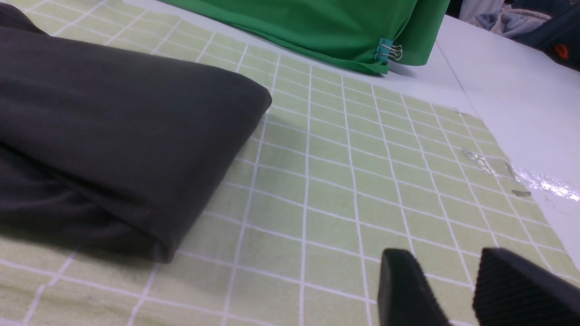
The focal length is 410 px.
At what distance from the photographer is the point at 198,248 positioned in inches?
11.35

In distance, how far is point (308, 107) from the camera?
0.508m

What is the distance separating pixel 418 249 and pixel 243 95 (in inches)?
8.38

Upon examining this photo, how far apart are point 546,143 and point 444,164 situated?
0.287 meters

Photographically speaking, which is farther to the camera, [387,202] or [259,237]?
[387,202]

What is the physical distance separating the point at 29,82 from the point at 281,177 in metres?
0.207

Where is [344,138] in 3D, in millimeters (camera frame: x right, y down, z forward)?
(54, -38, 478)

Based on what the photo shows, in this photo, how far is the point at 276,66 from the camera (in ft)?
1.886

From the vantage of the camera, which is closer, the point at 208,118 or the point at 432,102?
the point at 208,118

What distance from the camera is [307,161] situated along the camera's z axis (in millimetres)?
416

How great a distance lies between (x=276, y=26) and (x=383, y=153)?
0.295 metres

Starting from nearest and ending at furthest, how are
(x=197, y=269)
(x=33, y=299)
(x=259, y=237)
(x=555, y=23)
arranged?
1. (x=33, y=299)
2. (x=197, y=269)
3. (x=259, y=237)
4. (x=555, y=23)

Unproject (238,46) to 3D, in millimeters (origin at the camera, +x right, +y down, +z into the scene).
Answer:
(-86, -177, 587)

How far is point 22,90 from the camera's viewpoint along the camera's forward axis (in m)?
0.283

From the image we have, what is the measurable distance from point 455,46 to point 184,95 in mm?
854

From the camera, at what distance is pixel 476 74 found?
869 mm

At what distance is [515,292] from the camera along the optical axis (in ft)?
0.294

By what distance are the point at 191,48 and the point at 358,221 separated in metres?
0.325

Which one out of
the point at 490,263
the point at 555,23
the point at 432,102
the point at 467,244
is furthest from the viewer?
the point at 555,23

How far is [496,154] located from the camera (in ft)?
1.883

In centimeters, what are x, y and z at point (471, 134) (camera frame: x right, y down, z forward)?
(25.3, -5.3, 60.5)

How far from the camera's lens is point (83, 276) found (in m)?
0.244

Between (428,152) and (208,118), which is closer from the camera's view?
(208,118)
